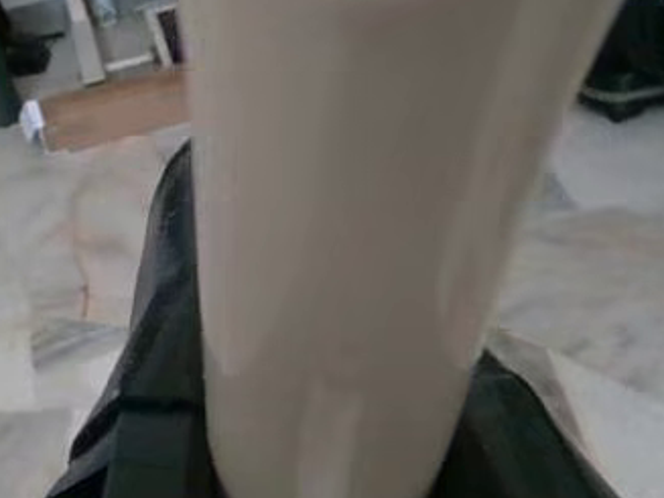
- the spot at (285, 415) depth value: 0.063 metres
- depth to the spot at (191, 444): 0.068 metres
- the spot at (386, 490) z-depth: 0.069 metres
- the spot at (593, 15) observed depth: 0.066 metres
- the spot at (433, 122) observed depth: 0.063 metres
